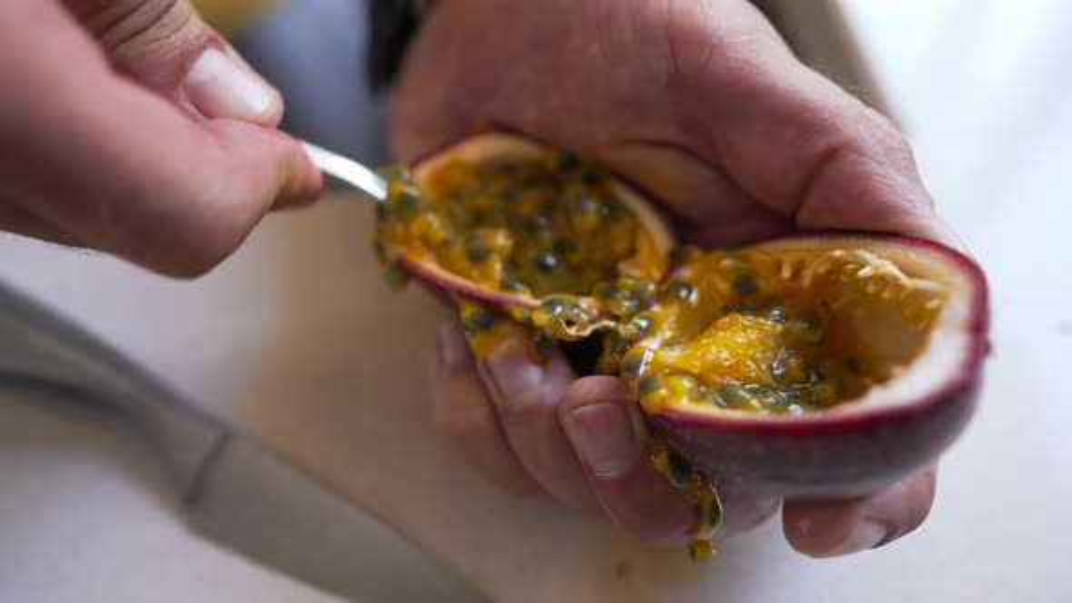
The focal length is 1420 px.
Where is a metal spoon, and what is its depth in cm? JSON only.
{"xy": [347, 171], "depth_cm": 27.9}
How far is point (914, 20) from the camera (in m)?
0.355
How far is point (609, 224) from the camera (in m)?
0.280
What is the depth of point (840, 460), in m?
0.217
